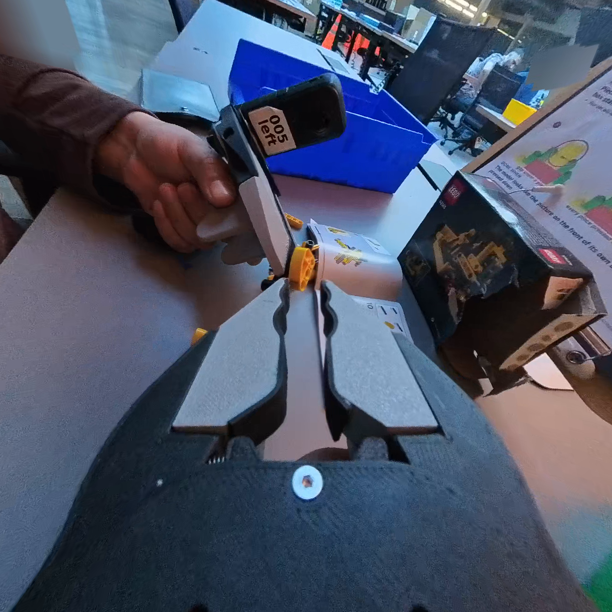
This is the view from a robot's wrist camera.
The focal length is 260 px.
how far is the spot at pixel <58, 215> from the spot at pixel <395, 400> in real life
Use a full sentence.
distance from the spot at pixel <395, 400> to the spot at pixel <58, 215> is roughly 31.2 centimetres

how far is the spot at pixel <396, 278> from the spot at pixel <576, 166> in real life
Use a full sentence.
distance from the spot at pixel <576, 166> to the spot at pixel <396, 278> is roughly 21.0 centimetres

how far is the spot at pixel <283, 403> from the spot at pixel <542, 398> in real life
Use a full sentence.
distance from the spot at pixel <542, 398> to the spot at pixel <283, 403> is roughly 33.5 centimetres

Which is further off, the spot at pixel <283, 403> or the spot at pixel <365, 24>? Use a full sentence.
Checking the spot at pixel <283, 403> against the spot at pixel <365, 24>, the farther from the camera turns out to be the spot at pixel <365, 24>.

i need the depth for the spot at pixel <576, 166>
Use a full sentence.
The z-distance from the camera to the spot at pixel <576, 166> is 26.4 centimetres.

